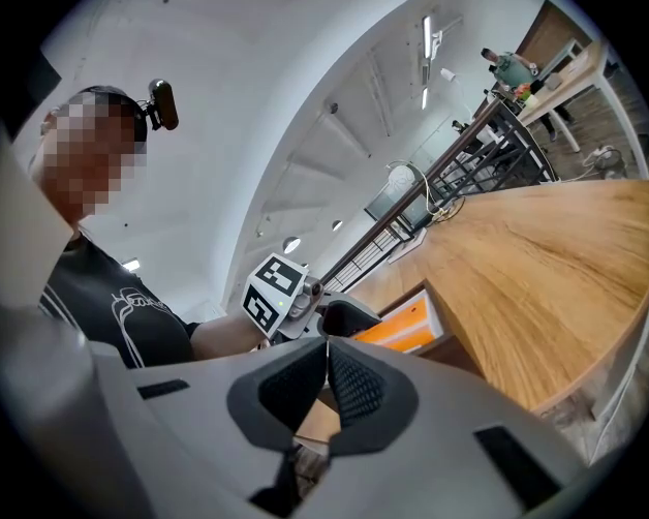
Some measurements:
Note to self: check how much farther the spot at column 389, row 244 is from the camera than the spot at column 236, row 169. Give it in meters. 5.24
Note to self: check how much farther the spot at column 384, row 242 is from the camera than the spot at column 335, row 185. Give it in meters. 0.99
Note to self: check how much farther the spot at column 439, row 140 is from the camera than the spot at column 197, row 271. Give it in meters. 1.26
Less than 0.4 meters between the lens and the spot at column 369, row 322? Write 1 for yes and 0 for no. 1
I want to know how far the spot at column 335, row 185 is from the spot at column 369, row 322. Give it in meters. 6.52
